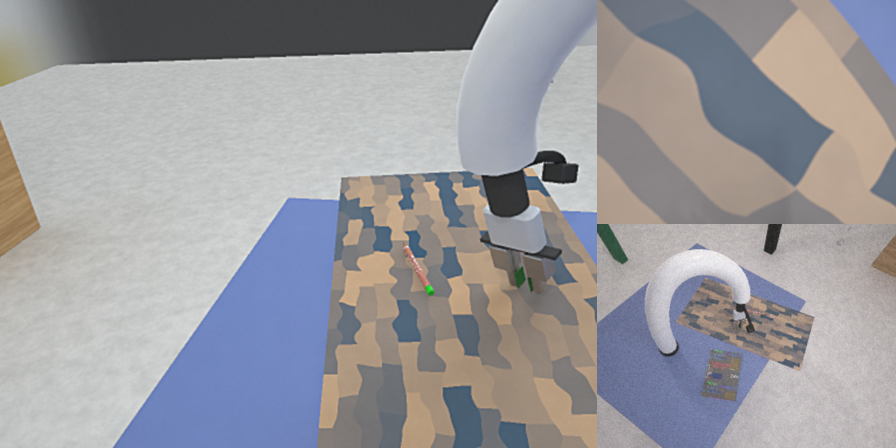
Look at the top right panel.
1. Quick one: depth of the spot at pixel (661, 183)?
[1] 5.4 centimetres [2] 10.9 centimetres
[2]
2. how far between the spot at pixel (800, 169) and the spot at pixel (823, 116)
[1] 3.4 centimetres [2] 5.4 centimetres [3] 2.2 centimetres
[3]
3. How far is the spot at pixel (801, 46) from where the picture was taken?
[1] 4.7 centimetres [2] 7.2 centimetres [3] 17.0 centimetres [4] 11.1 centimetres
[4]
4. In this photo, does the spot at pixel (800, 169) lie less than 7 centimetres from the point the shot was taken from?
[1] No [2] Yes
[1]
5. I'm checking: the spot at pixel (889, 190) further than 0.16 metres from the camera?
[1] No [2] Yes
[1]
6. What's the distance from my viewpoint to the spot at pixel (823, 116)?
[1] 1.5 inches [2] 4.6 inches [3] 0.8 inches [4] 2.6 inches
[2]
